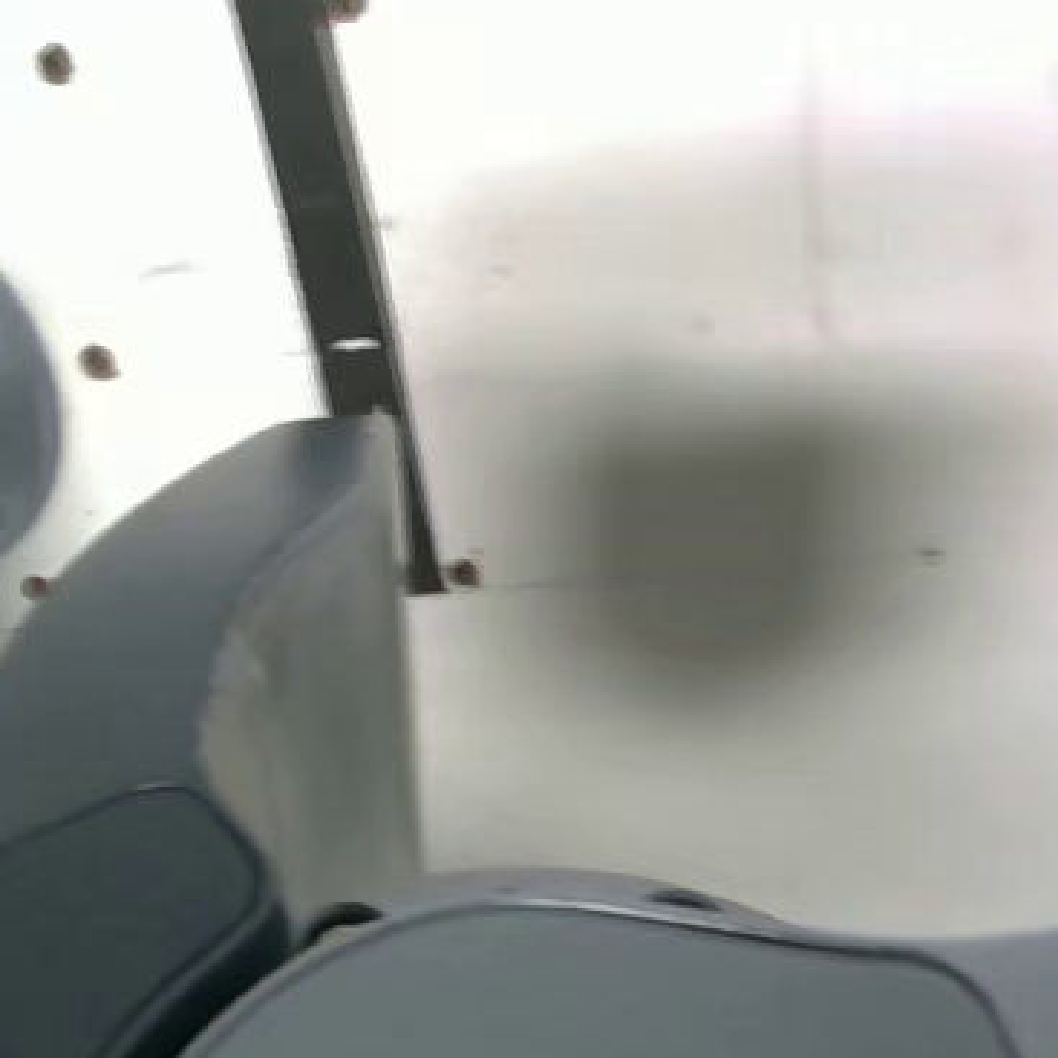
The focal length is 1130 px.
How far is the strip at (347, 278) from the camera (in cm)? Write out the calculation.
Real span ≈ 1.9 cm
Opposite edges: (300, 289), (381, 271)
Span in pixels = √((381 − 300)² + (289 − 271)²) = 83 px
Depth = focal length × real span ÷ span in pixels = 1130 × 1.9 ÷ 83 = 25.9 cm
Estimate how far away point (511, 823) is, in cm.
32.3
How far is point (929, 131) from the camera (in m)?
0.224
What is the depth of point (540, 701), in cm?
30.2
